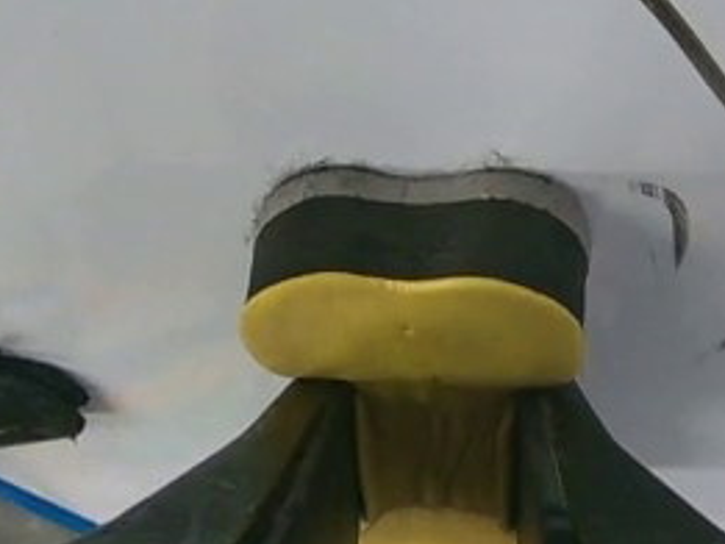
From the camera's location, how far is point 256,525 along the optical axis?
88 mm

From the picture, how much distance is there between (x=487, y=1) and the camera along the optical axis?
0.098 metres

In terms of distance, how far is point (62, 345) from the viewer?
6.72 inches

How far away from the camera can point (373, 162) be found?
0.120m

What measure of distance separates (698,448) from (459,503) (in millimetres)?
55

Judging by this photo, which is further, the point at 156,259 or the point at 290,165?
the point at 156,259

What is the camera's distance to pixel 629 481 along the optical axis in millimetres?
96

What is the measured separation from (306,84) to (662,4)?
1.45 inches

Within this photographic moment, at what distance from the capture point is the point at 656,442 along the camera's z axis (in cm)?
17.2

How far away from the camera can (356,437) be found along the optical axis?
0.437 ft

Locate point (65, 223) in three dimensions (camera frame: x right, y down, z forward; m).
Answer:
(-0.037, -0.006, 0.140)

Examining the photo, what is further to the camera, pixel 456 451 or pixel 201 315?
pixel 201 315

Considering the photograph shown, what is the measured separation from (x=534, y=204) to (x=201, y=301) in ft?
0.176

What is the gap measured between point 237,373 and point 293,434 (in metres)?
0.059

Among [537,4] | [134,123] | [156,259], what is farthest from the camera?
[156,259]

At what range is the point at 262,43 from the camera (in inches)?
4.23

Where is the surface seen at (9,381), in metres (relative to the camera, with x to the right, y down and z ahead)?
(-0.053, 0.016, 0.172)

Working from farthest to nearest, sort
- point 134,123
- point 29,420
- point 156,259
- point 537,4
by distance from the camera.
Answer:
point 29,420
point 156,259
point 134,123
point 537,4

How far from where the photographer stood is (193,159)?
125mm

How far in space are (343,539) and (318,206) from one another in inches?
1.43

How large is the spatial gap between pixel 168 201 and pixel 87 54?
0.081 feet

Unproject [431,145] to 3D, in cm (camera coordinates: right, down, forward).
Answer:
(0.8, -1.4, 11.7)

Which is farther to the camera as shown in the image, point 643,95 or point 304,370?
point 304,370
